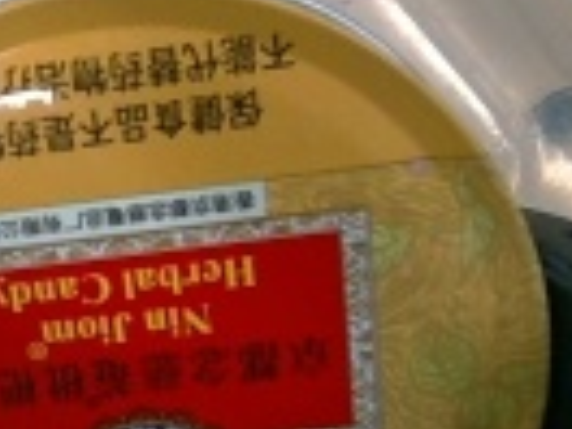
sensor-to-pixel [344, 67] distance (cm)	6.8
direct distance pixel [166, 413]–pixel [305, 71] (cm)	2.7
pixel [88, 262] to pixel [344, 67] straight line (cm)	2.2
